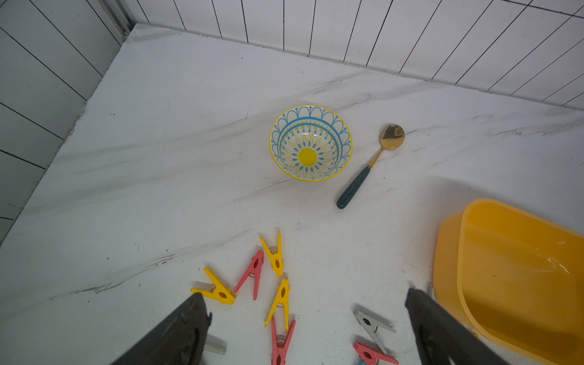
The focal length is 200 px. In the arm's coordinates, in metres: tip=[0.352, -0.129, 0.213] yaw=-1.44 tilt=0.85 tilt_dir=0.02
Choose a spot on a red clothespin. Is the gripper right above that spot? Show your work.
Red clothespin: at (254, 269)
Spot straight below the gripper: (280, 279)
Gap right in the image ≈ -0.036 m
Gap up in the image ≈ 0.012 m
Image right, in the arm's axes = (cos(yaw), sin(yaw)) = (cos(-1.44), sin(-1.44)) = (0.130, -0.991)
Image up, in the arm's axes = (-sin(yaw), cos(yaw)) = (0.991, 0.130)
Move = gap right × image right + gap up × image up = -0.036 × (0.130, -0.991) + 0.012 × (0.991, 0.130) = (0.007, 0.037) m
New position = tip + move = (0.352, -0.129) + (0.007, 0.037) = (0.359, -0.092) m
Length of the move = √(0.007² + 0.037²) = 0.038 m
Lined up (within 0.02 m)? 0.038 ≥ 0.02, so no
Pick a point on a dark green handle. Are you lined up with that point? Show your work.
Dark green handle: at (351, 189)
Spot straight below the gripper: (280, 279)
Gap right in the image ≈ 0.107 m
Gap up in the image ≈ 0.121 m
Image right, in the arm's axes = (cos(yaw), sin(yaw)) = (cos(-1.44), sin(-1.44)) = (0.130, -0.991)
Image up, in the arm's axes = (-sin(yaw), cos(yaw)) = (0.991, 0.130)
Move = gap right × image right + gap up × image up = 0.107 × (0.130, -0.991) + 0.121 × (0.991, 0.130) = (0.134, -0.090) m
New position = tip + move = (0.352, -0.129) + (0.134, -0.090) = (0.486, -0.219) m
Length of the move = √(0.134² + (-0.090)²) = 0.161 m
Lined up (within 0.02 m)? 0.161 ≥ 0.02, so no
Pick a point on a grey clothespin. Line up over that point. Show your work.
Grey clothespin: at (370, 323)
Spot straight below the gripper: (280, 279)
Gap right in the image ≈ 0.117 m
Gap up in the image ≈ -0.051 m
Image right, in the arm's axes = (cos(yaw), sin(yaw)) = (cos(-1.44), sin(-1.44)) = (0.130, -0.991)
Image up, in the arm's axes = (-sin(yaw), cos(yaw)) = (0.991, 0.130)
Move = gap right × image right + gap up × image up = 0.117 × (0.130, -0.991) + (-0.051) × (0.991, 0.130) = (-0.035, -0.123) m
New position = tip + move = (0.352, -0.129) + (-0.035, -0.123) = (0.317, -0.252) m
Length of the move = √((-0.035)² + (-0.123)²) = 0.128 m
Lined up to begin with (within 0.02 m)? 0.128 ≥ 0.02, so no
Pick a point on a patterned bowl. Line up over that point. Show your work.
Patterned bowl: at (311, 142)
Spot straight below the gripper: (280, 279)
Gap right in the image ≈ 0.044 m
Gap up in the image ≈ 0.196 m
Image right, in the arm's axes = (cos(yaw), sin(yaw)) = (cos(-1.44), sin(-1.44)) = (0.130, -0.991)
Image up, in the arm's axes = (-sin(yaw), cos(yaw)) = (0.991, 0.130)
Move = gap right × image right + gap up × image up = 0.044 × (0.130, -0.991) + 0.196 × (0.991, 0.130) = (0.200, -0.018) m
New position = tip + move = (0.352, -0.129) + (0.200, -0.018) = (0.552, -0.147) m
Length of the move = √(0.200² + (-0.018)²) = 0.201 m
Lined up to begin with (within 0.02 m)? 0.201 ≥ 0.02, so no
